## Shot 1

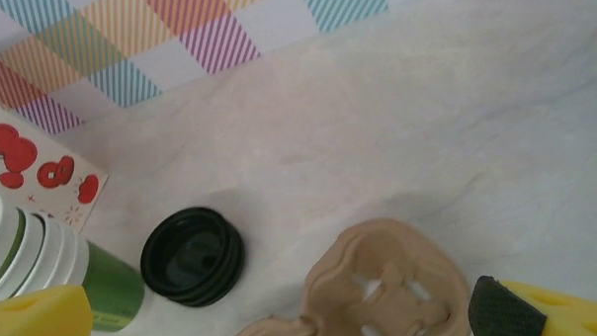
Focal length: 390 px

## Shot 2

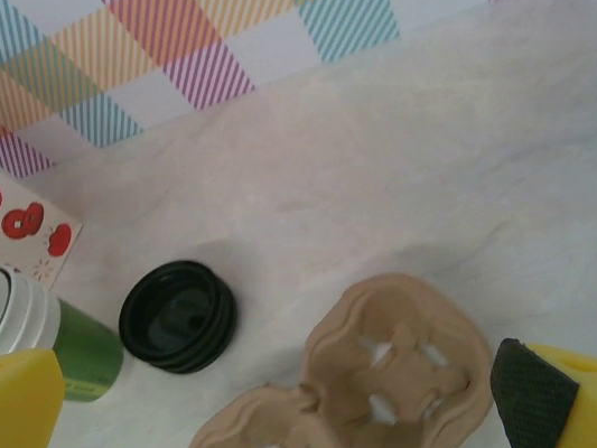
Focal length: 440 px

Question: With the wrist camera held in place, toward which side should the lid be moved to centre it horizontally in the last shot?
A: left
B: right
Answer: B

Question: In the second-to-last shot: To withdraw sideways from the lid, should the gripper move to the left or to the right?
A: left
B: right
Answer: B

